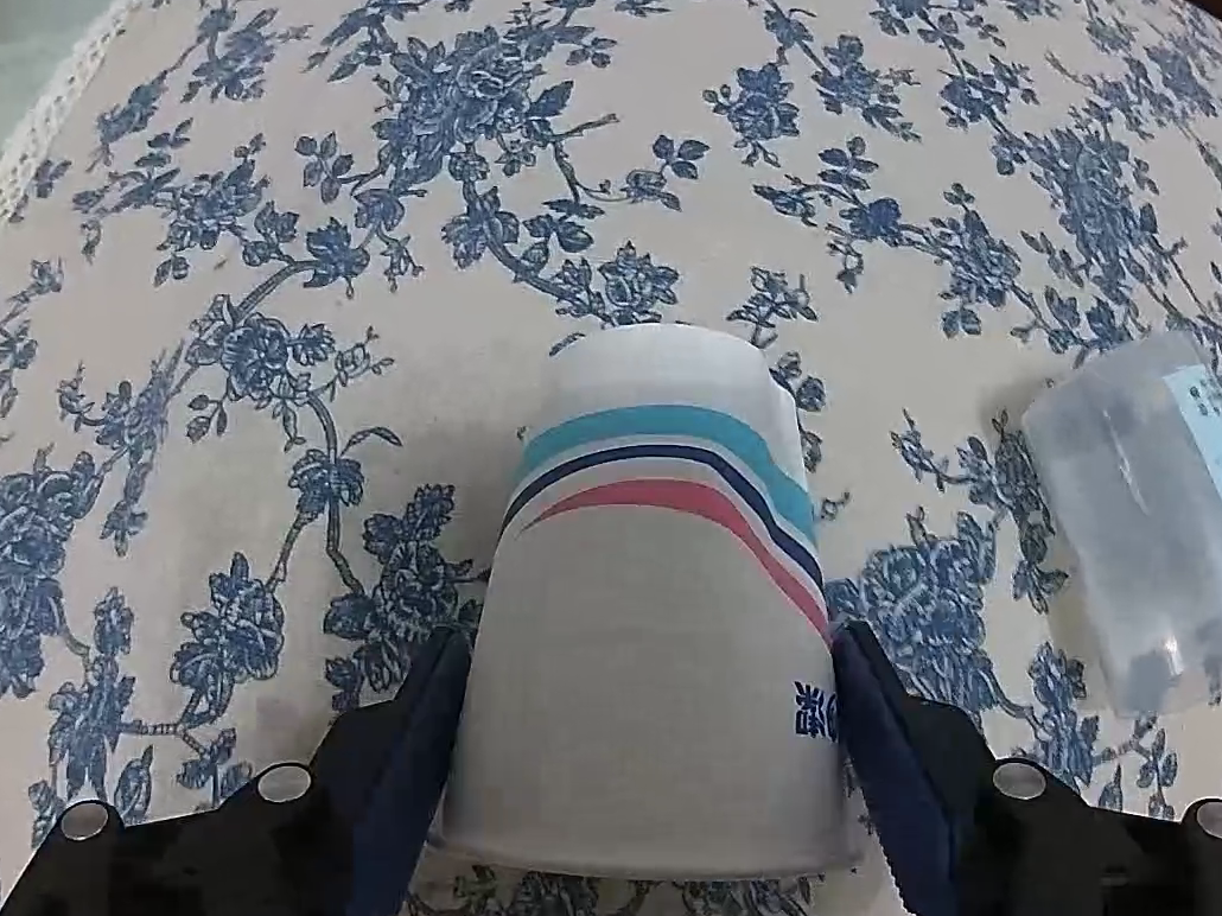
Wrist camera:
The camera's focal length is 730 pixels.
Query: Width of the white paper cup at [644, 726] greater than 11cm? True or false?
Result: False.
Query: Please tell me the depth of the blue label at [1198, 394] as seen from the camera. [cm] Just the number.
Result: 13.2
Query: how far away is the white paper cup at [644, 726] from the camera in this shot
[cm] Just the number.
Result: 8.8
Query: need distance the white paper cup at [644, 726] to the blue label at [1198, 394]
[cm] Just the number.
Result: 14.1
